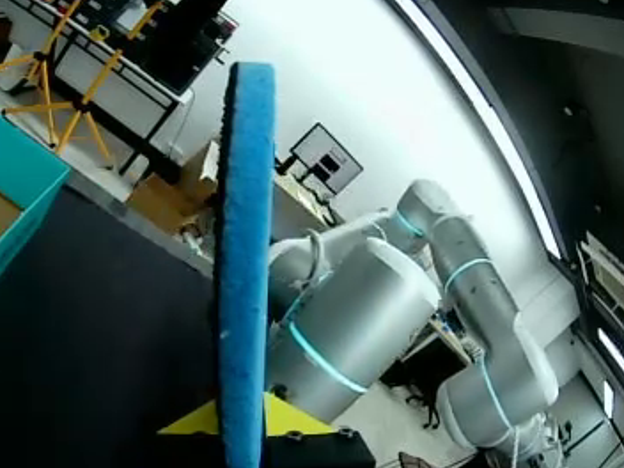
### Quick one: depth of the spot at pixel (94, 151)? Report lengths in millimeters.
2425 millimeters or so.

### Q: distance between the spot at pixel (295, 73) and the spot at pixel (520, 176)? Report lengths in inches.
About 96.4 inches.

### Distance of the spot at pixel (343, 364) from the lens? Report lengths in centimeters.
Somewhere near 29.8 centimeters.

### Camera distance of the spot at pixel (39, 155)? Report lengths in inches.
It's 21.8 inches away.

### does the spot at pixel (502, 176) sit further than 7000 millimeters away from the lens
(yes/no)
No.

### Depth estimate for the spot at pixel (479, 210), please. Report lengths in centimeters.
390.5 centimeters, roughly.

